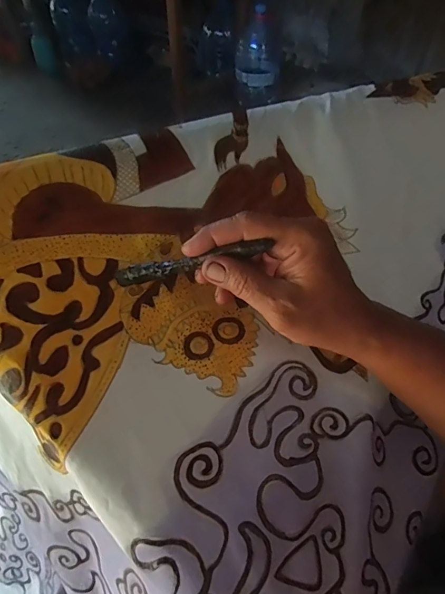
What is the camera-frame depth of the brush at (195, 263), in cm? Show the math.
Opposite edges: (116, 279), (274, 244)
True size across the line of sight ≈ 12.6 cm
Size in pixels = √((274 - 116)² + (279 - 244)²) = 162 px
Focal length ≈ 400 px
Depth = focal length · true size / size in pixels = 400 · 12.6 / 162 = 31.1 cm
